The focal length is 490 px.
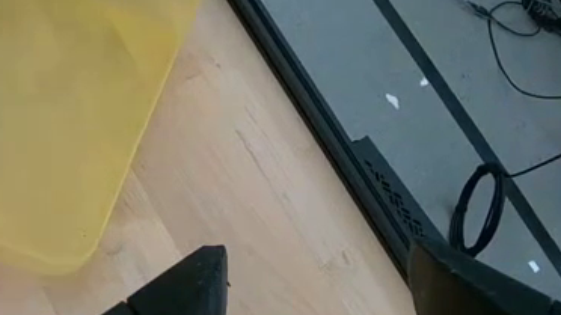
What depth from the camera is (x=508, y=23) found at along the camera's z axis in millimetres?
1998

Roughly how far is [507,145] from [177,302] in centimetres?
185.6

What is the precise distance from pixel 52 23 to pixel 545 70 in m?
2.03

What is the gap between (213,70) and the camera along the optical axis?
0.43m

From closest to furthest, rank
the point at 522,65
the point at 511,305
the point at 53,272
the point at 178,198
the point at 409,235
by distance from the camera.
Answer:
the point at 511,305 < the point at 53,272 < the point at 178,198 < the point at 409,235 < the point at 522,65

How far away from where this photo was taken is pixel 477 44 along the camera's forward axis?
1879 mm

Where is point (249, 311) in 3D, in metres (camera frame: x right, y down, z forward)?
(-0.024, 0.117, 0.366)

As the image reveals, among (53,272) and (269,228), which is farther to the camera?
(269,228)

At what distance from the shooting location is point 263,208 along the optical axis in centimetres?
40.1

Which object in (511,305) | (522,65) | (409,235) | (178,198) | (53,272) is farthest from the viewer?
(522,65)

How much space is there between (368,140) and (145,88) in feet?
3.88

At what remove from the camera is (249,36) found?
46.1 centimetres

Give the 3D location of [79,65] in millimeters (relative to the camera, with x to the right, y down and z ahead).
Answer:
(-162, -74, 390)

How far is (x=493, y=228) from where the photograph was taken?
1.27 meters

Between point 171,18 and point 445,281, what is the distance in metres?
0.39

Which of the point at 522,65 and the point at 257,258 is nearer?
the point at 257,258

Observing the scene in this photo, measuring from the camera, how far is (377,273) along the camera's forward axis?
1.366 ft

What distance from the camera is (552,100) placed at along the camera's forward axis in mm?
1922

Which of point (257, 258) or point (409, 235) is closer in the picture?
point (257, 258)

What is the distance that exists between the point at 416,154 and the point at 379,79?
281mm

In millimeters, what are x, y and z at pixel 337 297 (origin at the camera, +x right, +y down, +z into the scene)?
(46, 115, 395)

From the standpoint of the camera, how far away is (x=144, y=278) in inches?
13.67

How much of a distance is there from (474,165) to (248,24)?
4.503ft
